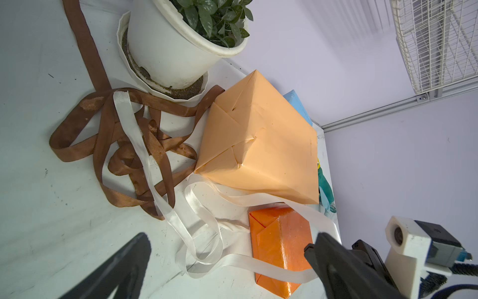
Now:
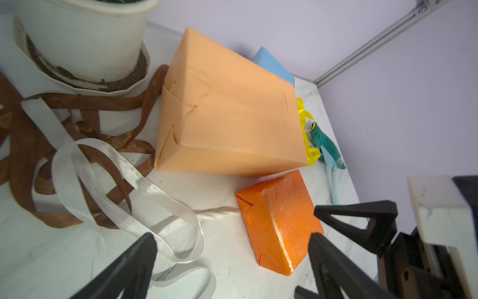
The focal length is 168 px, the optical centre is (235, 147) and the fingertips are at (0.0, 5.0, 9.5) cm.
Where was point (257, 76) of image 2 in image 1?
[295, 120]
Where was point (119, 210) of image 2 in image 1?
[165, 202]
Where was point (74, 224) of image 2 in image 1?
[127, 205]
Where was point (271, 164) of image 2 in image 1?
[290, 196]
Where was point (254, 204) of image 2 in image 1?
[267, 227]
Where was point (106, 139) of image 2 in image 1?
[165, 138]
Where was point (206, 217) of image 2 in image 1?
[224, 226]
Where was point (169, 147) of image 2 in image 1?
[221, 161]
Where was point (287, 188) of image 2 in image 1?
[296, 219]
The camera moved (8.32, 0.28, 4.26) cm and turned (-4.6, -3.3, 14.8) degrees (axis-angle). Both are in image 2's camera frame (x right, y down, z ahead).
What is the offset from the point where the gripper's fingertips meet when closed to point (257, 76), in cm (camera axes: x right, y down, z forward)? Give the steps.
In image 1: (295, 120)
Lens distortion: small
Corrected for the turn = (295, 120) rotated by (4.6, 3.3, -14.8) degrees = (296, 89)
Parallax in x = 296 − 257 = 39 px
Pixels from centre = 296 − 235 = 61 px
Depth = (focal length × move right − pixels from centre × move ahead) / parallax = (168 × 8.32 − 61 × 4.26) / 39 = (1397.76 − 259.86) / 39 = 1137.9 / 39 = 29.2 cm
Right of the camera ≈ 3.9 cm
Down from the camera ≈ -11.6 cm
From the fingertips = (right, down, depth) − fingertips = (3.9, -11.6, 29.2) − (0.0, 5.0, 9.5) = (3.9, -16.6, 19.7) cm
Between the fingers? no
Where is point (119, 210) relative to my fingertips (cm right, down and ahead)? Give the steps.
In image 1: (165, 202)
Lens distortion: small
Corrected for the turn = (165, 202) rotated by (4.6, 3.3, -14.8) degrees = (191, 201)
Parallax in x = 191 − 119 = 72 px
Pixels from centre = 191 − 235 = -44 px
Depth = (focal length × move right − pixels from centre × move ahead) / parallax = (168 × 8.32 − (-44) × 4.26) / 72 = (1397.76 − (-187.44)) / 72 = 1585.2 / 72 = 22.0 cm
Right of the camera ≈ -15.2 cm
Down from the camera ≈ 7.7 cm
From the fingertips = (right, down, depth) − fingertips = (-15.2, 7.7, 22.0) − (0.0, 5.0, 9.5) = (-15.2, 2.7, 12.5) cm
Between the fingers? no
